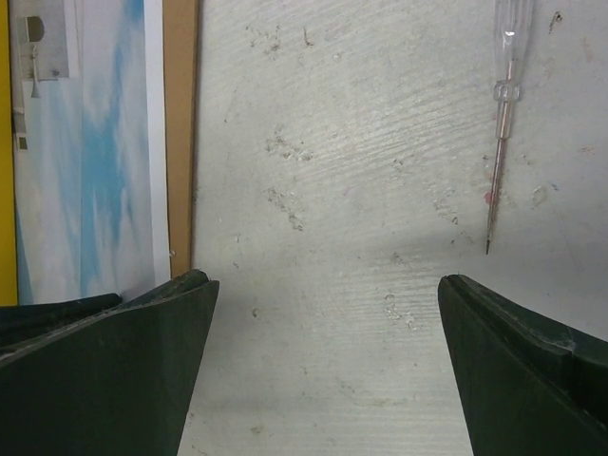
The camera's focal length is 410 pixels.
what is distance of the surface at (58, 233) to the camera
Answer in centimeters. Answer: 32.6 cm.
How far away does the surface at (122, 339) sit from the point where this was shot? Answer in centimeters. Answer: 8.8 cm.
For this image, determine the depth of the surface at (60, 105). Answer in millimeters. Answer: 297 mm.
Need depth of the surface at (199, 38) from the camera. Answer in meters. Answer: 0.236 m.
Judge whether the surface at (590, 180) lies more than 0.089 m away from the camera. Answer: Yes.
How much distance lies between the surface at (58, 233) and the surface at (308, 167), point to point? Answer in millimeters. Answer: 221 mm.
